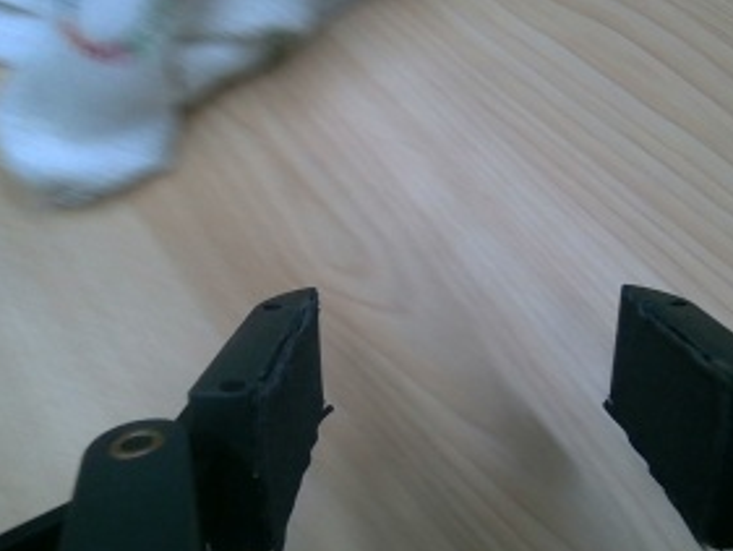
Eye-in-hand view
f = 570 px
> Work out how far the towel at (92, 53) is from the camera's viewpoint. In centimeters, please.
About 15.4 centimeters.
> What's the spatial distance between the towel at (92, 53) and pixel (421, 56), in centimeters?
About 8.9 centimeters.
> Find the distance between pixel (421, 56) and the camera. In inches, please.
About 6.8 inches.
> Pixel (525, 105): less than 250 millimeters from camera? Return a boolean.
True
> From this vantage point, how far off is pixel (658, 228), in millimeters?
About 141 millimeters.
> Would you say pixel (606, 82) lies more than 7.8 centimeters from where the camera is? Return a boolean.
True
